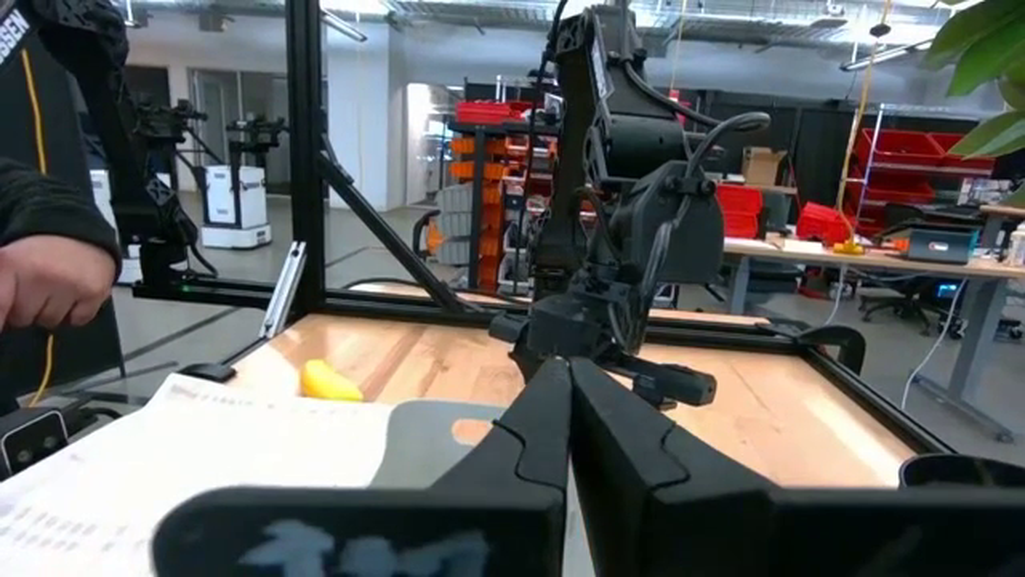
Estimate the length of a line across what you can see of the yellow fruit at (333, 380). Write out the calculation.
Actual size ~ 5.5 cm
Edge pixels: (299, 376), (354, 383)
Size in the image = sqrt((354 - 299)**2 + (383 - 376)**2) = 55 px
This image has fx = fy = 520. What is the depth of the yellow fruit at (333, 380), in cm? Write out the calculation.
Depth = focal length * actual size / size in the image = 520 * 5.5 / 55 = 52.0 cm
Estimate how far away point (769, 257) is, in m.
2.08
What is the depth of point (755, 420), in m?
0.52
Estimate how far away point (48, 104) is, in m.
1.89
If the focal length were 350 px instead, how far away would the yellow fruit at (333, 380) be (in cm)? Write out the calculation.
Depth = focal length * actual size / size in the image = 350 * 5.5 / 55 = 35.0 cm
